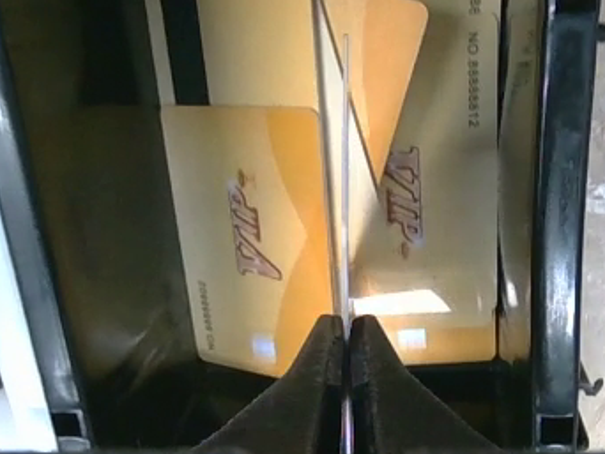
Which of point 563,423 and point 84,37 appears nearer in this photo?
point 563,423

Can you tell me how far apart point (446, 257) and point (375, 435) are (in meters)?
0.123

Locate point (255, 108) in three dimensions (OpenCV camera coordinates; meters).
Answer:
(-0.012, -0.032, 0.191)

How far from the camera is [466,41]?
179 millimetres

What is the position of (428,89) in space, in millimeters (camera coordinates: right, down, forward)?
(34, -36, 183)

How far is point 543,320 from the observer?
0.451 ft

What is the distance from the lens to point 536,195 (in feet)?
0.427

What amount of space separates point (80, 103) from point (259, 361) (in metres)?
0.097

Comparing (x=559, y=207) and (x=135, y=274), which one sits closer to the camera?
(x=559, y=207)

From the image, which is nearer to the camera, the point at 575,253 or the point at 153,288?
the point at 575,253

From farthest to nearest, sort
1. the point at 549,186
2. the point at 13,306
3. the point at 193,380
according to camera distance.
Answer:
1. the point at 193,380
2. the point at 13,306
3. the point at 549,186

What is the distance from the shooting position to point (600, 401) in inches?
8.83

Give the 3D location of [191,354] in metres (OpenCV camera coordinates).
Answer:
(-0.036, 0.041, 0.227)

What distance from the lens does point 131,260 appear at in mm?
188

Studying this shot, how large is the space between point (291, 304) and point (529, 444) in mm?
82

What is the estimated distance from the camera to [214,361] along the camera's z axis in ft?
0.754

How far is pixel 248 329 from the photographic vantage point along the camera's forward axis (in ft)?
0.710

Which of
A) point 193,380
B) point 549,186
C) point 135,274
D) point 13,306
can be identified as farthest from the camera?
point 193,380

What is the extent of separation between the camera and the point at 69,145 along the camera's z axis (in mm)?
160

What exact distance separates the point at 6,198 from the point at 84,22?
1.83 inches

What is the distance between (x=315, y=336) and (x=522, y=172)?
5.5 centimetres

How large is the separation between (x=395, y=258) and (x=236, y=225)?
1.87 inches

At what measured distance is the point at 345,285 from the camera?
20.1 centimetres
